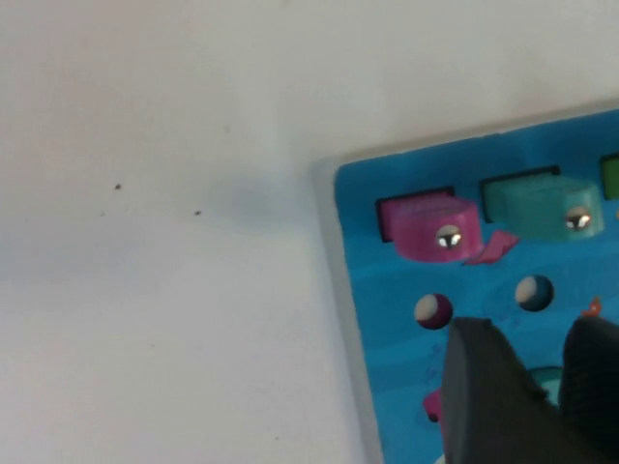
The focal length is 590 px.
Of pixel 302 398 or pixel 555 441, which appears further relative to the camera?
pixel 302 398

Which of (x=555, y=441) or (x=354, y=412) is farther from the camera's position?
(x=354, y=412)

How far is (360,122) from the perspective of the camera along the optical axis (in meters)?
0.18

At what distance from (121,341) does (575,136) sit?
0.511 feet

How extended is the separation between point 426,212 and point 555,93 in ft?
0.20

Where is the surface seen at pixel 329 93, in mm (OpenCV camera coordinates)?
(5, -44, 179)

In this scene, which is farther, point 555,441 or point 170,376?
point 170,376

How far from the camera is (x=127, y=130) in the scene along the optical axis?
18.1 cm

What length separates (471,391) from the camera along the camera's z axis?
8.5 centimetres

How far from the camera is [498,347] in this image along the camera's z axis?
3.86 inches

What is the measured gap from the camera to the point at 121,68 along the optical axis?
7.00 inches

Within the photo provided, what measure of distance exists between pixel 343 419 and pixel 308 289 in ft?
0.16

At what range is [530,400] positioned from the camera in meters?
0.08

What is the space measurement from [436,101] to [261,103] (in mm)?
53

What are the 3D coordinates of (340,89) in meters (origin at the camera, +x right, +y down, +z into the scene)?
(0.009, -0.045, 0.179)

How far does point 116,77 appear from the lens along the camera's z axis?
7.01 inches

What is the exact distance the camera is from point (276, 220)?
18.5 cm

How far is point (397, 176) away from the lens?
179 mm

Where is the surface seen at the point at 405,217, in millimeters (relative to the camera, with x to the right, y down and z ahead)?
(26, -6, 161)

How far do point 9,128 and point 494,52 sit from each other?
0.15 meters

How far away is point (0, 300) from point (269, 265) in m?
0.09
